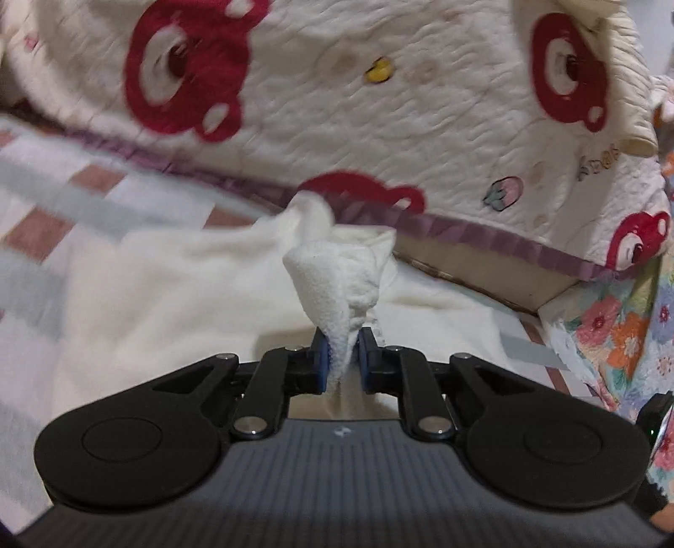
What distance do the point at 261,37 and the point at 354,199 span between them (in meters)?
0.27

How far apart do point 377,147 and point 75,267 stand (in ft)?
1.30

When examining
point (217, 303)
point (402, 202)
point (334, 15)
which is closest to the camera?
point (217, 303)

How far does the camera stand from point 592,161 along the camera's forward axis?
0.45 m

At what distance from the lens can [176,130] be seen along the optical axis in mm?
380

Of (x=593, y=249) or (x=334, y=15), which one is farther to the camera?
(x=593, y=249)

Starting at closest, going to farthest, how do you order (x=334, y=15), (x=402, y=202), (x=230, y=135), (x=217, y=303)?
1. (x=217, y=303)
2. (x=334, y=15)
3. (x=230, y=135)
4. (x=402, y=202)

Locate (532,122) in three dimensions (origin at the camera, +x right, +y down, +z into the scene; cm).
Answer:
(31.1, -22.9, 41.1)

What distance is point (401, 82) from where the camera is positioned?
374mm

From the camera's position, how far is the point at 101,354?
0.17 m

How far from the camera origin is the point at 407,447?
0.06 metres

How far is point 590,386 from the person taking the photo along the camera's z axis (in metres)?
0.55

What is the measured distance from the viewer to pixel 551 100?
0.39 metres

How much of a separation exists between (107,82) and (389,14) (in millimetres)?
416

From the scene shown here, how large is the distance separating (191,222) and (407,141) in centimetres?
31.2

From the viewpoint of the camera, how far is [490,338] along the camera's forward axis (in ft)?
1.42

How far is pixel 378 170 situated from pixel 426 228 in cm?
13.1

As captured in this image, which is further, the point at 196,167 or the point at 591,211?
the point at 591,211

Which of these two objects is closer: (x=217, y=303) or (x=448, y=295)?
(x=217, y=303)

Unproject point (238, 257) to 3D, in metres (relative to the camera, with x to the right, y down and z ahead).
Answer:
(-0.102, -0.006, 0.303)

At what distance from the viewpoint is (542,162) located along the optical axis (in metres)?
0.45

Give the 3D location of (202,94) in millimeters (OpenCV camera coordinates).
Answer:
(-188, -228, 355)

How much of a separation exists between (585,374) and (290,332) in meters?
0.73
